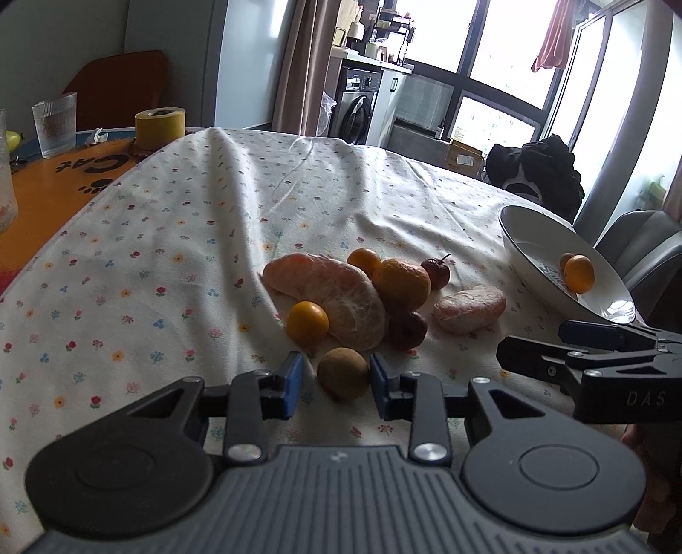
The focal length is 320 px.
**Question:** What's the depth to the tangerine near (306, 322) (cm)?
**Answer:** 17.1 centimetres

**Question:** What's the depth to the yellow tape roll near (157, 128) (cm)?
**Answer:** 35.0 centimetres

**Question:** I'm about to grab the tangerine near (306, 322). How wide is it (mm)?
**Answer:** 24 millimetres

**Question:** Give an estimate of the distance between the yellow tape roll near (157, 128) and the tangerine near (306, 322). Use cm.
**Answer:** 37.9 centimetres

